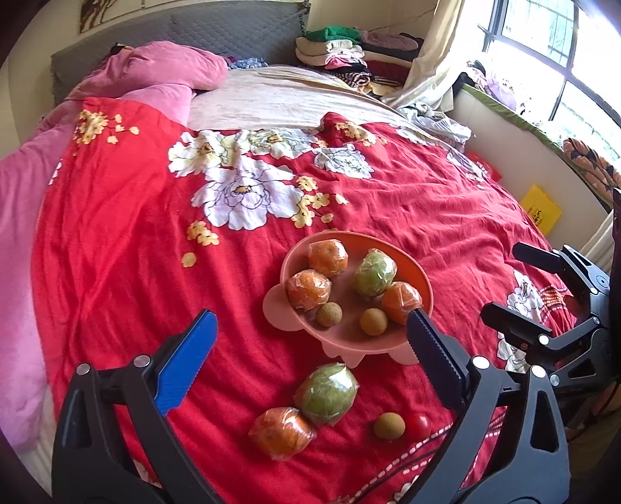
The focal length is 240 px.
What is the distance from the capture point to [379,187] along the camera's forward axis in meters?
0.354

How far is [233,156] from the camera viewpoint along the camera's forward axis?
377 millimetres

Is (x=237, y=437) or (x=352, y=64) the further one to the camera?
(x=352, y=64)

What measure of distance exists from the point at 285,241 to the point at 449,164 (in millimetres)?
436

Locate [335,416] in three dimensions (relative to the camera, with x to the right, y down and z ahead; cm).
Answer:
(1.8, 12.5, 14.4)

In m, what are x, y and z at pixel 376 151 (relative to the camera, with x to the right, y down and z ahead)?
(0.129, -0.189, 0.427)

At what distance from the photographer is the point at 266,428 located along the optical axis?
13.2 cm

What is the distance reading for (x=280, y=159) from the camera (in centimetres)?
37.5

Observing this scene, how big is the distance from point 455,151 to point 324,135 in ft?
1.138

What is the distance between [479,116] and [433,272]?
1.813 metres

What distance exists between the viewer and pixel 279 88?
812 millimetres

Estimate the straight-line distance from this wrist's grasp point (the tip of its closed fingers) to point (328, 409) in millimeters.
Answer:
85

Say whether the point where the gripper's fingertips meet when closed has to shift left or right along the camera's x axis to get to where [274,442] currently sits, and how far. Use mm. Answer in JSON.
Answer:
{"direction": "left", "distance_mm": 25}

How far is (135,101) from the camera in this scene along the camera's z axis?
0.270 metres

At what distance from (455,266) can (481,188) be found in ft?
0.940

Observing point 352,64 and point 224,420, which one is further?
point 352,64

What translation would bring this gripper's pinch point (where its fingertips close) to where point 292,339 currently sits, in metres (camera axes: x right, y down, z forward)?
(-0.015, 0.045, 0.069)

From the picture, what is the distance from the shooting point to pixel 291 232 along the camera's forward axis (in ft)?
0.906

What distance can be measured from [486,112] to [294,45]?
157.1 cm

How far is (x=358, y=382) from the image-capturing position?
0.182 meters

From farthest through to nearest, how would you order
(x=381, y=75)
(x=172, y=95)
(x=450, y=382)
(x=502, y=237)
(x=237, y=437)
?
(x=381, y=75) → (x=172, y=95) → (x=502, y=237) → (x=237, y=437) → (x=450, y=382)

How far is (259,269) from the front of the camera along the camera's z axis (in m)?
0.236

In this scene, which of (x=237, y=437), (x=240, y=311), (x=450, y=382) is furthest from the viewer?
(x=240, y=311)

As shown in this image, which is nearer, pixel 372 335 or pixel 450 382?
pixel 450 382

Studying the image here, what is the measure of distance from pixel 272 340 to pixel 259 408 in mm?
62

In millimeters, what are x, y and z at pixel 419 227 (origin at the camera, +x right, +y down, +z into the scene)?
(152, -28, 307)

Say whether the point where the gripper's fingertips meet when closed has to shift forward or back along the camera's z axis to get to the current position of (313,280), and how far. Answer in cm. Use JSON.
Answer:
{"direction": "forward", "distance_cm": 8.1}
